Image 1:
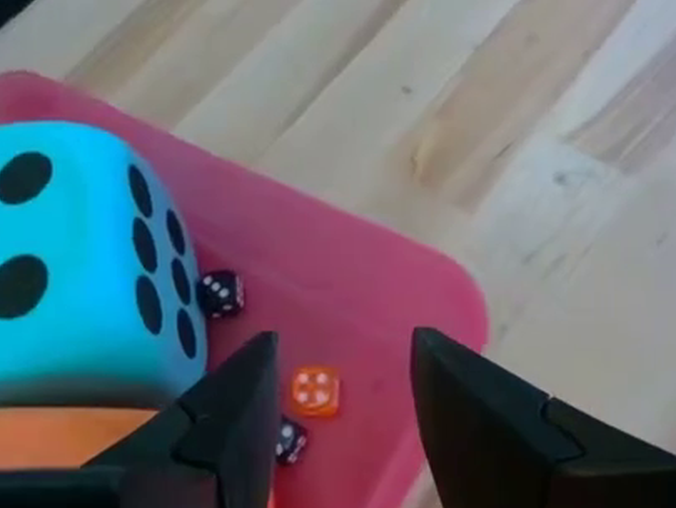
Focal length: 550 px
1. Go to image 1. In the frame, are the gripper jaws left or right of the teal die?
right
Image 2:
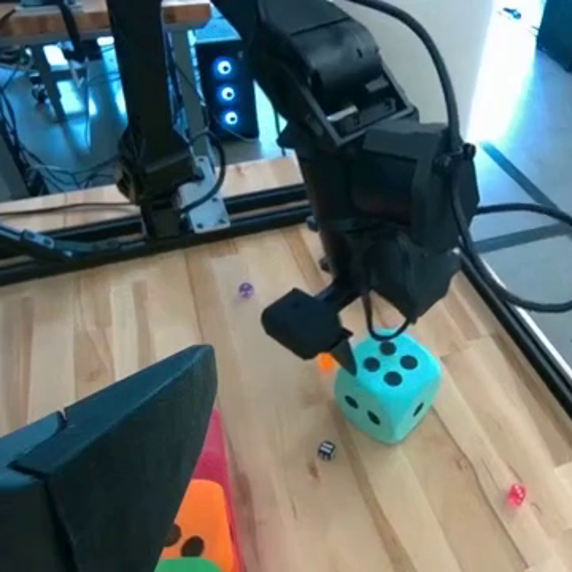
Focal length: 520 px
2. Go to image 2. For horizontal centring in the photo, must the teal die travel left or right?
left
